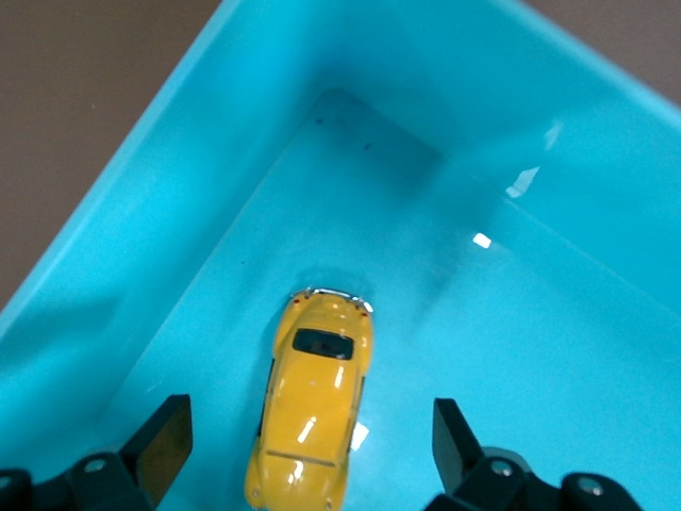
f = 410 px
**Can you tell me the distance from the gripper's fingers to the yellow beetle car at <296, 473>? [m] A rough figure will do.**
about 0.04 m

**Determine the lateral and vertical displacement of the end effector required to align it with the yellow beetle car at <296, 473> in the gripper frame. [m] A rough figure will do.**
0.01 m to the left, 0.04 m down

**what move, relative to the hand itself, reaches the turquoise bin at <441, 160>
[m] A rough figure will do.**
0.06 m to the right, 0.10 m up, 0.06 m forward

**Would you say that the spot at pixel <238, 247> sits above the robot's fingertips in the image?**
yes

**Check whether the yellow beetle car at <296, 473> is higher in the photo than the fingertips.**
no

